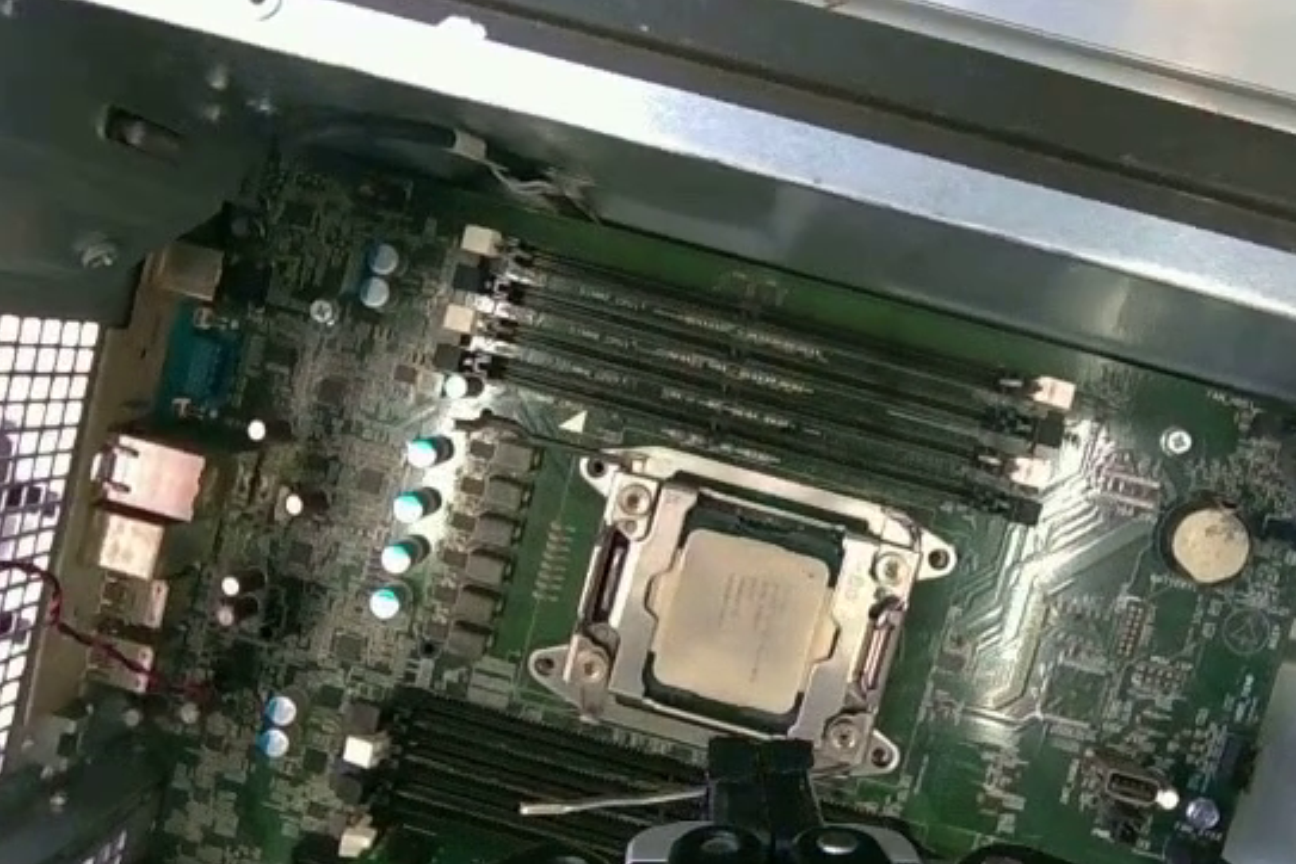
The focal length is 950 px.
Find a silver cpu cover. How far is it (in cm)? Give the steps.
Pixel: (743, 593)
Opposite edges: (590, 573), (894, 653)
Apparent span = sqrt((894 - 590)^2 + (653 - 573)^2) = 314 px
True span: about 8.3 cm
Depth = focal length * true span / apparent span = 950 * 8.3 / 314 = 25.1 cm
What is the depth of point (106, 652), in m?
0.241
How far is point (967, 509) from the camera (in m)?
0.251
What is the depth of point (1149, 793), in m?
0.241
